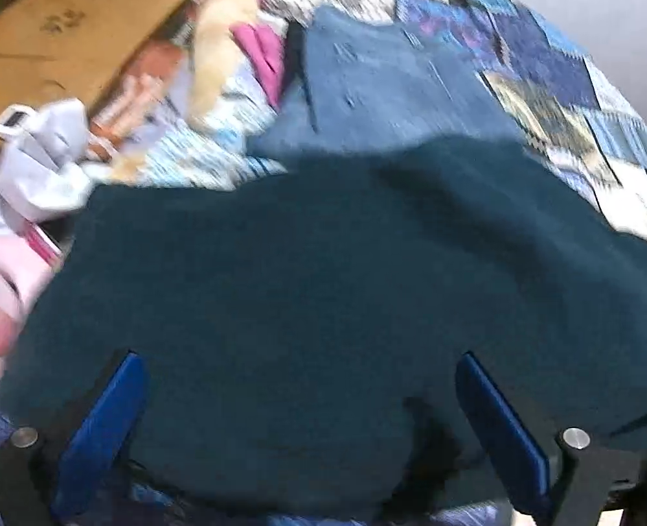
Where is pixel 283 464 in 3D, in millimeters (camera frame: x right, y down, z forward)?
(-14, 76, 136)

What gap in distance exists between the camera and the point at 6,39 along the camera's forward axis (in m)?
0.389

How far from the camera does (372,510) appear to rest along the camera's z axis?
5.00 inches

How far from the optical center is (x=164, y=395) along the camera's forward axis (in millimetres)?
149

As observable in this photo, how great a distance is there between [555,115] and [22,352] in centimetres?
60.5

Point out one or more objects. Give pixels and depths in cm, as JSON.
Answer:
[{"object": "blue garment", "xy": [383, 86], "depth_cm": 38.2}, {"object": "cardboard sheet", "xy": [40, 47], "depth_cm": 39.3}, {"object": "dark teal pants", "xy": [364, 307], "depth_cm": 18.7}]

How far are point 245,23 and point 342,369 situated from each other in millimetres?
464

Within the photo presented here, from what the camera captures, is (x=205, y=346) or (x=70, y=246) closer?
(x=205, y=346)

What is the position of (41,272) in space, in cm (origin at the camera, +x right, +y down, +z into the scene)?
(-26.4, 1.2, 30.8)

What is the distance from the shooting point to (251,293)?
0.187 metres

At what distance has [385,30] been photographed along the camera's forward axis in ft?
1.545

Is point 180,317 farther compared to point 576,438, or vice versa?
point 180,317

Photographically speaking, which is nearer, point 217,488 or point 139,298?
point 217,488

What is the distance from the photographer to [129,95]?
43.7 cm

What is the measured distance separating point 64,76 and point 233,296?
1.361 ft

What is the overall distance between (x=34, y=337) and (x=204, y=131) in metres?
0.247

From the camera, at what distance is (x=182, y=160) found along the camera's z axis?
30.6cm

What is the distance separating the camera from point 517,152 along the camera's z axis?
0.297m
